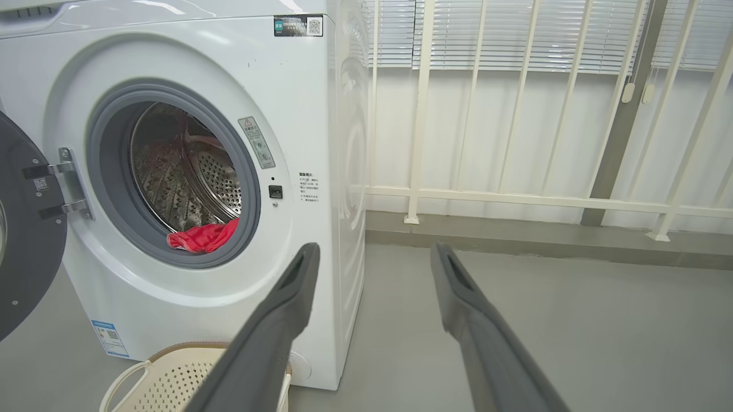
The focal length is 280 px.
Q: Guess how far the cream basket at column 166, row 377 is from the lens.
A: around 577 millimetres
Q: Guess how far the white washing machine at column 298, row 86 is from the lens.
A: around 396 millimetres
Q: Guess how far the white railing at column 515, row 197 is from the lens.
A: around 1369 millimetres
